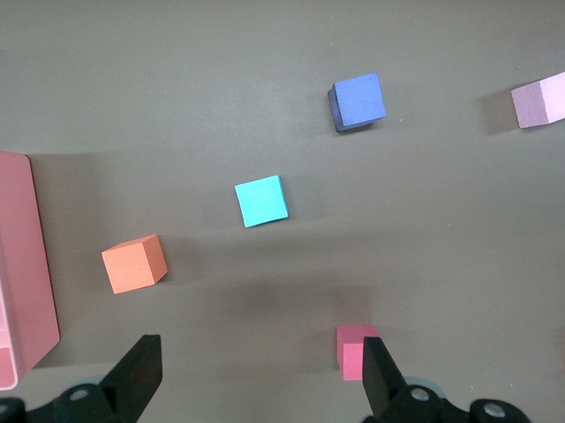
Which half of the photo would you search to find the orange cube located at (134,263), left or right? left
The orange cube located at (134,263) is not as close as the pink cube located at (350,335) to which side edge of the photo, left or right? right
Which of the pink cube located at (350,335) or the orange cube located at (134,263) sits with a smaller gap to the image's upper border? the orange cube
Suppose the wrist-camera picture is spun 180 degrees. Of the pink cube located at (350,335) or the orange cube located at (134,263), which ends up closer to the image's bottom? the orange cube
